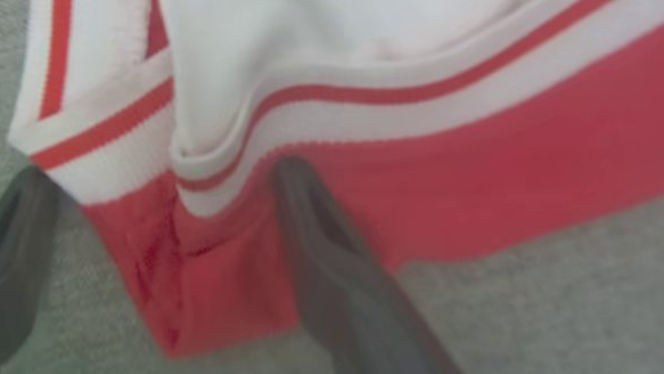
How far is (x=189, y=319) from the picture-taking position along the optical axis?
0.092 meters

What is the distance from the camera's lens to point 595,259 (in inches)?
4.27

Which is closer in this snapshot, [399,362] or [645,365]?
[399,362]

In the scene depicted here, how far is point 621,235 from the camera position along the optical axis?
109 mm

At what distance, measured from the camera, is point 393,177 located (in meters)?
0.100

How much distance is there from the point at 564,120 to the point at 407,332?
51 mm

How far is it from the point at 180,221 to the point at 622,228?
0.249 ft

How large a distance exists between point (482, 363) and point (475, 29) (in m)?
0.057

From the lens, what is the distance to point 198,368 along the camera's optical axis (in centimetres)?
9.4

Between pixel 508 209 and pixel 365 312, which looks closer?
pixel 365 312

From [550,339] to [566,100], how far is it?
0.133ft

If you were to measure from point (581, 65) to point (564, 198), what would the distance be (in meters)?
0.023

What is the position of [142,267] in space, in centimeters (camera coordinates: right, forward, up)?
(-3.1, 9.1, -1.4)

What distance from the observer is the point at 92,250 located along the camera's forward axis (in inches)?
3.55

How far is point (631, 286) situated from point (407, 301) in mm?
51

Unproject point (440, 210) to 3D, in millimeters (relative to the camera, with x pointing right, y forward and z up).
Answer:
(18, 103, -4)

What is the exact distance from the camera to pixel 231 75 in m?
0.087

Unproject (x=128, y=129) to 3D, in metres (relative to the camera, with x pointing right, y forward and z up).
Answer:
(-0.033, 0.087, 0.009)

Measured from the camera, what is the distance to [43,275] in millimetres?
83

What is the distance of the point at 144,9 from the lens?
8.8 centimetres
